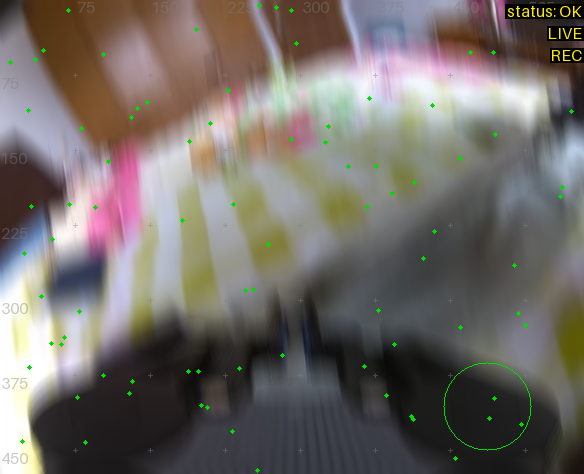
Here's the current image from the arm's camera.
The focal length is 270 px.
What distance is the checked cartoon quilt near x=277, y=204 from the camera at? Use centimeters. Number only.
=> 42.1
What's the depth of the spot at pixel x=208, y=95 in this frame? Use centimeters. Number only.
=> 188.2
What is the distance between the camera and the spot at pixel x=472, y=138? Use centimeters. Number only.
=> 40.0
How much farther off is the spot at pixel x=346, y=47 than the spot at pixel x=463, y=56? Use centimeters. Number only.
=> 135.5
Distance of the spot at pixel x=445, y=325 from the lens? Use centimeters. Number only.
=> 21.8
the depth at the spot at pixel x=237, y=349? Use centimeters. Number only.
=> 8.4
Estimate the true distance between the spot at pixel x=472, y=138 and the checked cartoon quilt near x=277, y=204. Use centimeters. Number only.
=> 39.0
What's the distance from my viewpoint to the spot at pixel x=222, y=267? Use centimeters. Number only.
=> 36.8
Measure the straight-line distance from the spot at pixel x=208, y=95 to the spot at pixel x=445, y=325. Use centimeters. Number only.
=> 230.2
